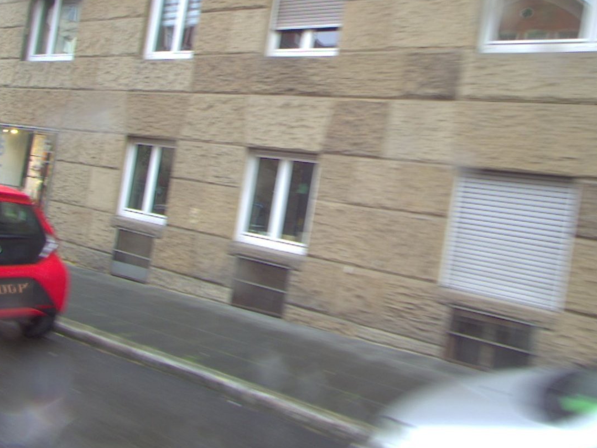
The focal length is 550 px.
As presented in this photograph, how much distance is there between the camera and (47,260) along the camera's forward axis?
559 cm

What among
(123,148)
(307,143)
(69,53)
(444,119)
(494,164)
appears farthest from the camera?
(69,53)

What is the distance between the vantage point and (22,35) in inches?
500

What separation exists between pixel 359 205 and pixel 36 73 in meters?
8.49

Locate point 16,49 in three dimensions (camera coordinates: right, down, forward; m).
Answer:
(-6.12, -3.69, 12.77)

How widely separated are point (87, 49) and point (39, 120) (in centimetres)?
188

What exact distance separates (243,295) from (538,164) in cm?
469

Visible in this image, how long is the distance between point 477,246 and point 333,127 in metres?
2.56

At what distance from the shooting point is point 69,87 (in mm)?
11414

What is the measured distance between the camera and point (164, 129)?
9581mm

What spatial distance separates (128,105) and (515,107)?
6.96 meters

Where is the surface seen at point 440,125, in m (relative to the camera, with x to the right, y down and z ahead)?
(1.75, -1.16, 6.57)

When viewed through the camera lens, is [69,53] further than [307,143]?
Yes

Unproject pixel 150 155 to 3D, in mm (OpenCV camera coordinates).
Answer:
(-2771, -1256, 10764)

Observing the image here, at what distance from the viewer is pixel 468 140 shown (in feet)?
20.8

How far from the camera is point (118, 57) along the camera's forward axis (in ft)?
34.5

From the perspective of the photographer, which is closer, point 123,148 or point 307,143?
point 307,143

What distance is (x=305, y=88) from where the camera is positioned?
7877mm

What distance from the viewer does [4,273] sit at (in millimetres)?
5185

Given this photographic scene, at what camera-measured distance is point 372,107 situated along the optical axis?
23.5ft

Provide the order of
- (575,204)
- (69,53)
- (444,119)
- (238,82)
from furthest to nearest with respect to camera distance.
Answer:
(69,53)
(238,82)
(444,119)
(575,204)

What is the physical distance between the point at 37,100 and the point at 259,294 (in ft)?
23.0

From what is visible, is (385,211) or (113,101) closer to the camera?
(385,211)
